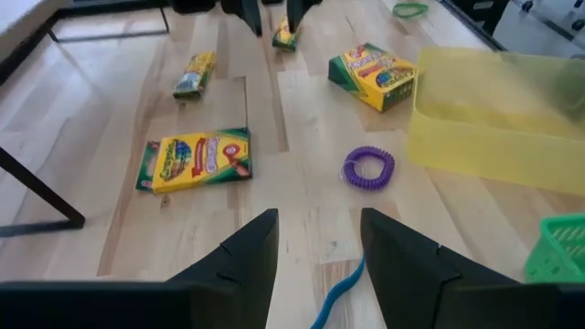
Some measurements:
How far am I from the crayon box @ (368, 71), measured at the fingertips, in cm? Just the number. 30.3
From the end effector's own viewpoint, up or down to point at the green basket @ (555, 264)? down
distance from fingertips to the smooth translucent yellow plastic bin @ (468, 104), in cm? Just the number. 32.7
gripper to the green basket: go left or go right? right
